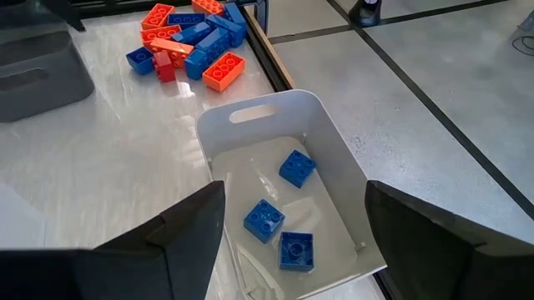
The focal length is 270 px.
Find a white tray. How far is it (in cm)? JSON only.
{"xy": [254, 129], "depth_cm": 32.8}
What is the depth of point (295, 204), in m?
0.311
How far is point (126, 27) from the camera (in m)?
0.483
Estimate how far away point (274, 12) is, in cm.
199.7
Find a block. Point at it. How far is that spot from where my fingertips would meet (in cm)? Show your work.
Where the fingertips would meet: at (293, 196), depth ≈ 10.9 cm
Block: at (264, 220), depth ≈ 27.9 cm
Forward = object depth - fingertip depth = 27.9 - 10.9 = 17.0 cm
Right of the fingertips ≈ -1.4 cm
Down from the fingertips ≈ 5.4 cm
Distance = sqrt(forward^2 + right^2 + down^2) = sqrt(17.0^2 + (-1.4)^2 + 5.4^2) = 17.9 cm
